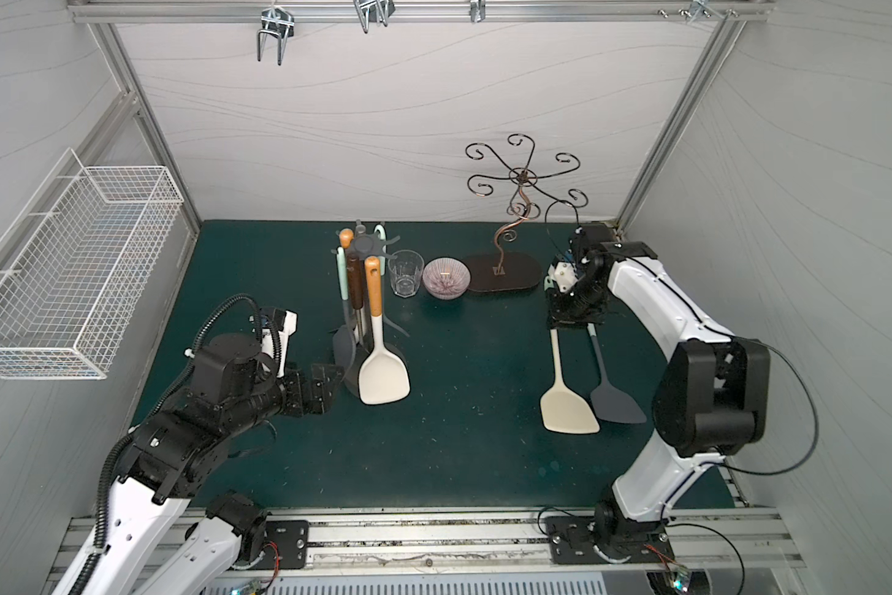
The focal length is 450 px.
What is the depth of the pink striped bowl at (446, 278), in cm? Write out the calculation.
Endpoints: (430, 262), (462, 294)
Real size ≈ 11.0 cm
Size in the image = sqrt((462 - 430)^2 + (294 - 262)^2) = 45 px
Depth = focal length * real size / size in the image = 450 * 11.0 / 45 = 110.0 cm
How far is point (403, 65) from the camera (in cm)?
93.4
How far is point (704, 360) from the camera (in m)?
0.479
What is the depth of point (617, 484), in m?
0.667
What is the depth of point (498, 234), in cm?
100.9
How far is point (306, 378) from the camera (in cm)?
59.4
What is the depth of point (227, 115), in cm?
101.3
